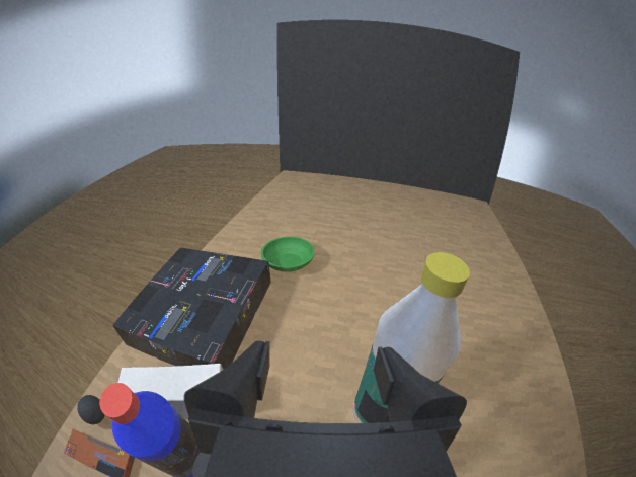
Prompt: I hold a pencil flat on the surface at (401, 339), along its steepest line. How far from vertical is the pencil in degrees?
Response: 27

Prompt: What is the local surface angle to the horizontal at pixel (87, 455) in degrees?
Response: 0

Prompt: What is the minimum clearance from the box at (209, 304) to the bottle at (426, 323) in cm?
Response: 16.5

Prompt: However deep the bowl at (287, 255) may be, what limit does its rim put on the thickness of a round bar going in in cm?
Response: 8.9

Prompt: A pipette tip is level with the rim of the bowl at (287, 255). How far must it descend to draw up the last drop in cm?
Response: 2.4

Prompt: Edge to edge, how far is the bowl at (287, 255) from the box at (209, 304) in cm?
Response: 1.4

